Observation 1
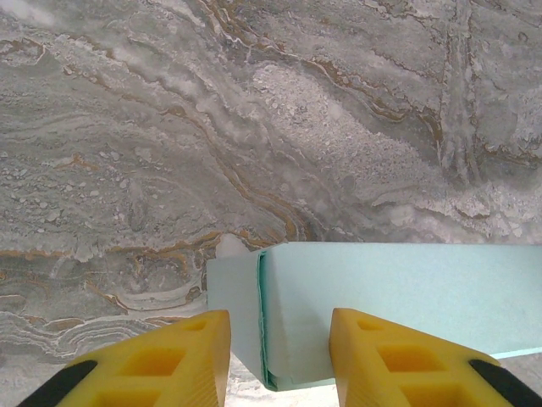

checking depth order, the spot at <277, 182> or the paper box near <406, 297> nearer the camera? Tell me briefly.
Pretty sure it's the paper box near <406, 297>.
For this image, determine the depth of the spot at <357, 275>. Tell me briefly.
0.109 metres or so.
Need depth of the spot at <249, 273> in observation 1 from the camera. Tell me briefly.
Somewhere near 0.113 metres.
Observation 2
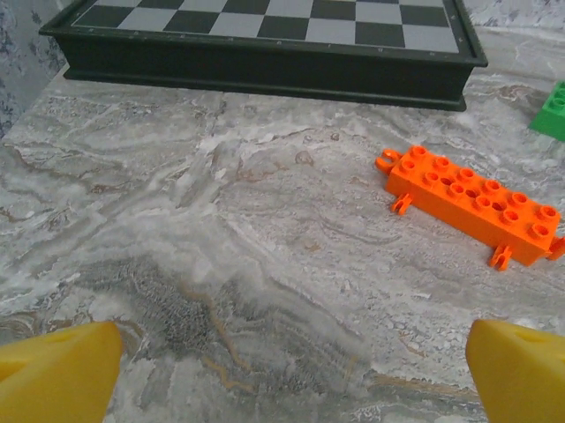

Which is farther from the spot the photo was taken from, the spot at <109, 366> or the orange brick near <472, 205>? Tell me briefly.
The orange brick near <472, 205>, it's more distant.
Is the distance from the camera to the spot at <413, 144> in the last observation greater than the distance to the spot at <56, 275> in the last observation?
Yep
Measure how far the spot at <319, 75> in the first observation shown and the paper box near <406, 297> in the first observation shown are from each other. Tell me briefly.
Somewhere around 0.185 metres.
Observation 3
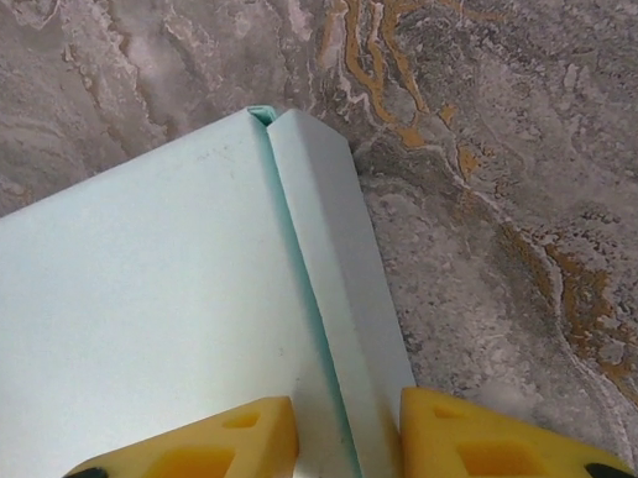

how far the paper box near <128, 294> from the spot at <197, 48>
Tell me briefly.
Approximately 0.079 metres.
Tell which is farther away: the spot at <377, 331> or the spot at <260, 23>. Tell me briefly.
Farther: the spot at <260, 23>
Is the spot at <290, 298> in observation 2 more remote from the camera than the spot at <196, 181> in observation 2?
Nope
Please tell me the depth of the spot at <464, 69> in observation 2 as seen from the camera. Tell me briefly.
Its depth is about 0.263 metres.
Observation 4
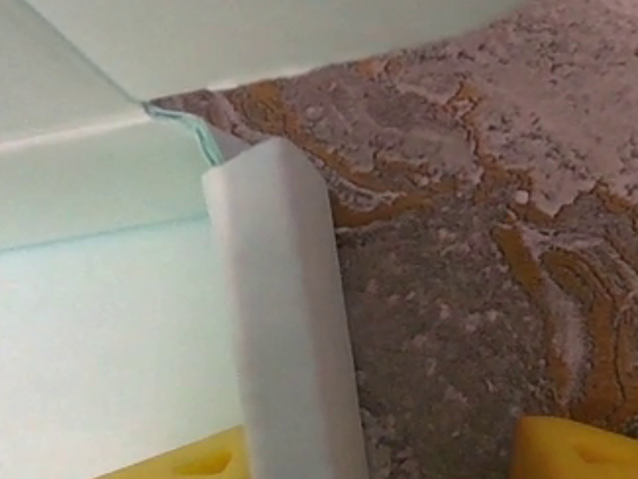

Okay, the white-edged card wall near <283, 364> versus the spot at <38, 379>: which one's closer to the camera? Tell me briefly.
That would be the white-edged card wall near <283, 364>.
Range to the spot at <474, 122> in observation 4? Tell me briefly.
I'd say 0.098 metres.
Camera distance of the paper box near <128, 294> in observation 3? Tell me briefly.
It's roughly 0.107 metres from the lens.
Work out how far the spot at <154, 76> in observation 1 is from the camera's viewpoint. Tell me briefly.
It's roughly 0.204 metres from the lens.
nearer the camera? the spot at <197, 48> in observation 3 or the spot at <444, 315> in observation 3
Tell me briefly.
The spot at <444, 315> in observation 3 is nearer the lens.
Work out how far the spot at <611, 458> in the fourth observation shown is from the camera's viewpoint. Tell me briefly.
The depth is 0.080 metres.
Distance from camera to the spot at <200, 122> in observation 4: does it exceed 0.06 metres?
Yep
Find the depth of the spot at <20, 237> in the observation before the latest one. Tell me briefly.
Its depth is about 0.117 metres.
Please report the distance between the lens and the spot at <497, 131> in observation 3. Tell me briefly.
Close to 0.113 metres.
